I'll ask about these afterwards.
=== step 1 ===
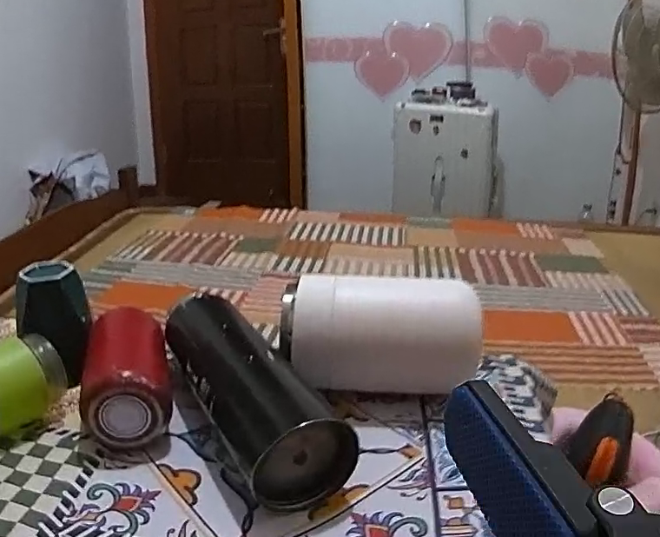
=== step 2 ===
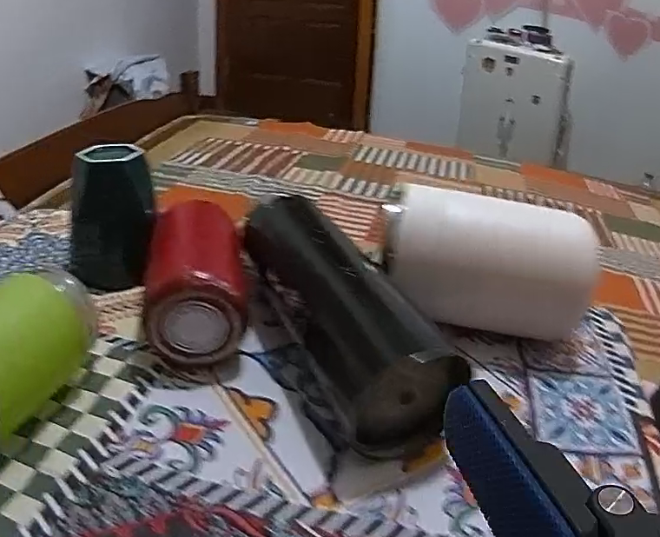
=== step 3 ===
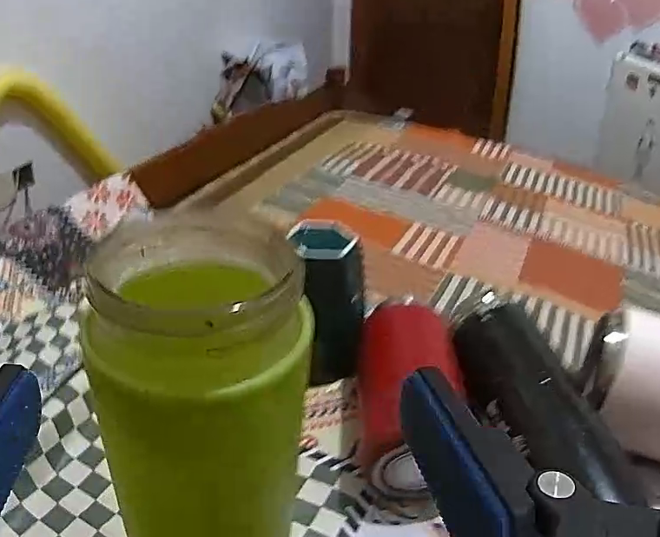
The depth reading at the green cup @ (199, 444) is 0.12m.
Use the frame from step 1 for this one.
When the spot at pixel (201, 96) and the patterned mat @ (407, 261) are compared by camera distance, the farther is the spot at pixel (201, 96).
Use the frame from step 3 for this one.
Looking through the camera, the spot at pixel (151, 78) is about 1.55m away.
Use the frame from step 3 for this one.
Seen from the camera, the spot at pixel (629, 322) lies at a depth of 0.28m.
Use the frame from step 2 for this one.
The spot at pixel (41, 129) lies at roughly 1.60m from the camera.
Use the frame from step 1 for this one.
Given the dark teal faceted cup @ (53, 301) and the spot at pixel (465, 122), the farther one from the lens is the spot at pixel (465, 122).
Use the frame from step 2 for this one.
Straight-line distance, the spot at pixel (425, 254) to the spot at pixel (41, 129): 1.73m.
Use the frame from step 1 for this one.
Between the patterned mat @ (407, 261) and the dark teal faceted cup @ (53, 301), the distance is 0.86m.
